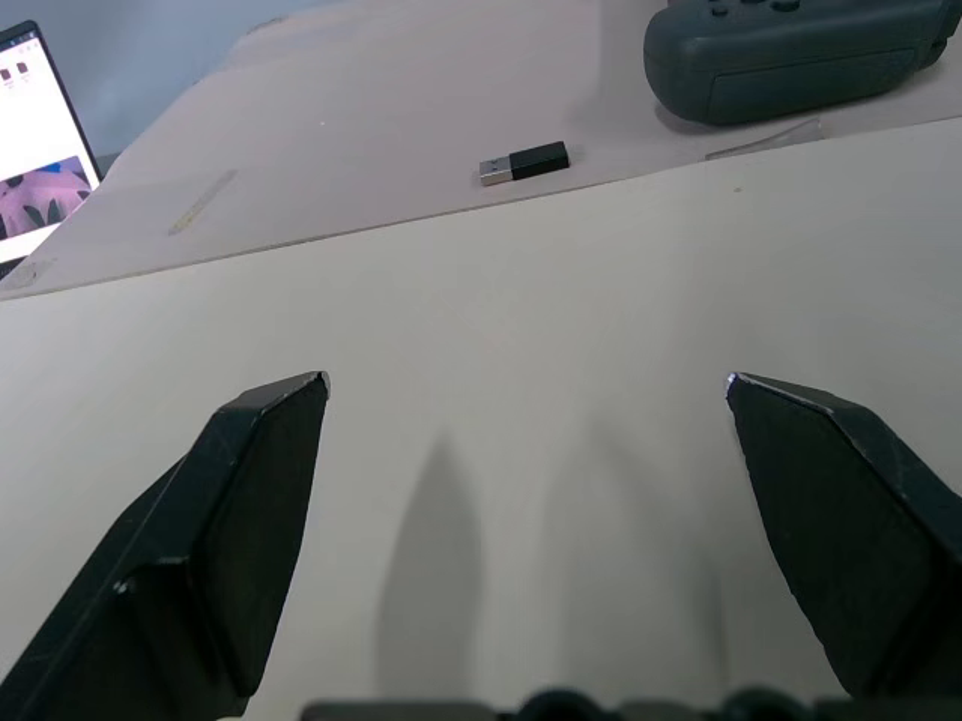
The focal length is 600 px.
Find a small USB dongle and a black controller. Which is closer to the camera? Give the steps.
Small USB dongle: at (546, 158), depth ≈ 22.9 cm
Black controller: at (726, 60), depth ≈ 19.7 cm
Depths: 19.7 < 22.9
Closer to the camera: black controller
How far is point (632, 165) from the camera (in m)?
0.223
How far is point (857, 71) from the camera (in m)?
0.193
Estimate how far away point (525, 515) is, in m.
0.124
